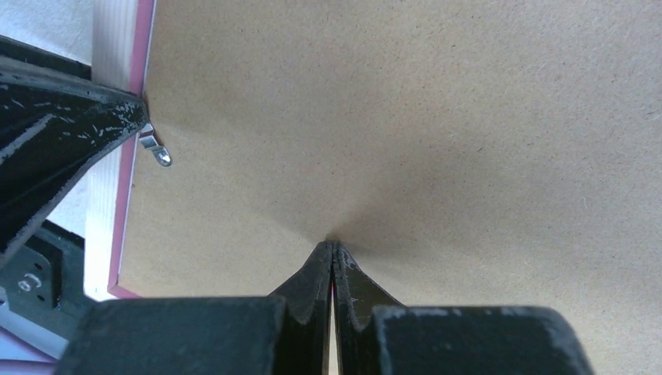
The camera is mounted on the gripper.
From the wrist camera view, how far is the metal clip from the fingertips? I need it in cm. 9.1 centimetres
